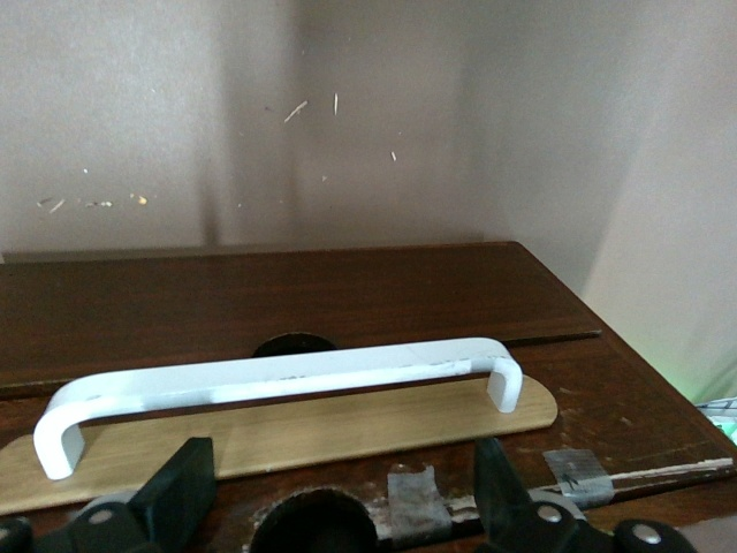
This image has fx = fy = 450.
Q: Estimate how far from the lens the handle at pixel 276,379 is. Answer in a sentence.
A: Seen from the camera, the handle at pixel 276,379 lies at a depth of 14.5 centimeters.
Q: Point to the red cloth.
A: I don't see a red cloth.
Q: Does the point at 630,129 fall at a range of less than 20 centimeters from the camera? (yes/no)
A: no
